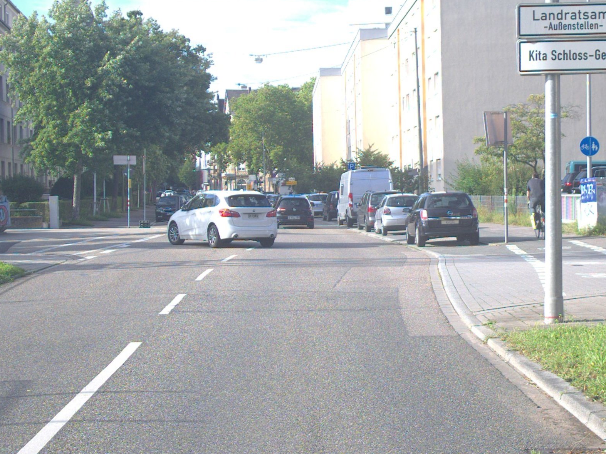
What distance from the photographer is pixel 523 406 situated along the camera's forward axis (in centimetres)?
958

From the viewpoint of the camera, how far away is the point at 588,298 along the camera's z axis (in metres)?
17.1

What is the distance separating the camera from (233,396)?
32.7 ft

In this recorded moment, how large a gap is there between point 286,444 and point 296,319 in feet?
24.9

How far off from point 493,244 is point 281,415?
27.3m

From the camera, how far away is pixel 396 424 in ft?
29.2

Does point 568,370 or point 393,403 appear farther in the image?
point 568,370

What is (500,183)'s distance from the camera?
6571 cm

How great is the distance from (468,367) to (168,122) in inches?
2078

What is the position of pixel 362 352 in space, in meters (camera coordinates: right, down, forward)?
(0.58, 1.20, 12.78)

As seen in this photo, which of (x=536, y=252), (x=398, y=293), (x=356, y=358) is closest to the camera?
(x=356, y=358)

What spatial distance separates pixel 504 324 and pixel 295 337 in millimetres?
2297

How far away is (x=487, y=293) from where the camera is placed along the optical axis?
1801 centimetres

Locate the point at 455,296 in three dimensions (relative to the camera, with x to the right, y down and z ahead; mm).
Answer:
(2097, 948, 18139)

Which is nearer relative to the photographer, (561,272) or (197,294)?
(197,294)

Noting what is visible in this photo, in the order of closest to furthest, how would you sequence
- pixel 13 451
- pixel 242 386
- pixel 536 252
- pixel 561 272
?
pixel 13 451, pixel 242 386, pixel 561 272, pixel 536 252

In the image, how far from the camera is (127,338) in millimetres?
14073

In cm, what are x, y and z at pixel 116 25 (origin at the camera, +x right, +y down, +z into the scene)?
(-881, -946, 6242)

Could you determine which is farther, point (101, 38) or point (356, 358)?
point (101, 38)

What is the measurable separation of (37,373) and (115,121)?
51180mm

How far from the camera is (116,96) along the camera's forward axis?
203 feet

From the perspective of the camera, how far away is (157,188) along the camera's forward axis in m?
59.2

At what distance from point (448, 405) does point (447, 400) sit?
17 cm
